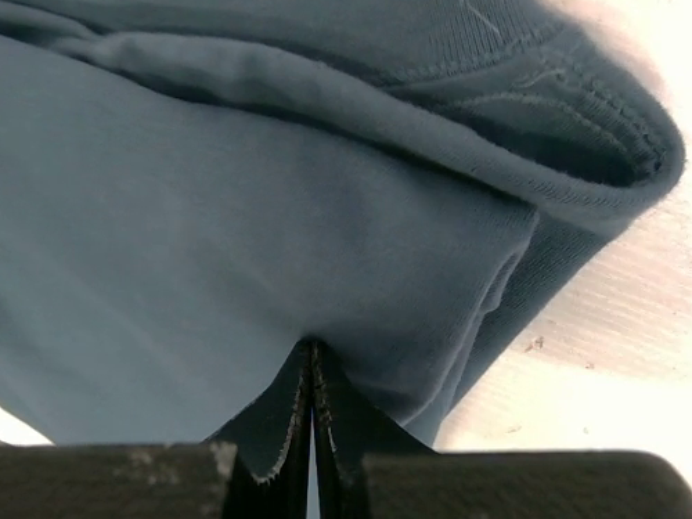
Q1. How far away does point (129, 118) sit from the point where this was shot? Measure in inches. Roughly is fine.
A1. around 5 inches

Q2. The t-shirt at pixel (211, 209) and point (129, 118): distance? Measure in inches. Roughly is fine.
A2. around 1 inch

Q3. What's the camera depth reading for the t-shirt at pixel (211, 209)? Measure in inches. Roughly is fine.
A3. around 5 inches

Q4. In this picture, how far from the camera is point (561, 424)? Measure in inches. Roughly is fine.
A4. around 6 inches

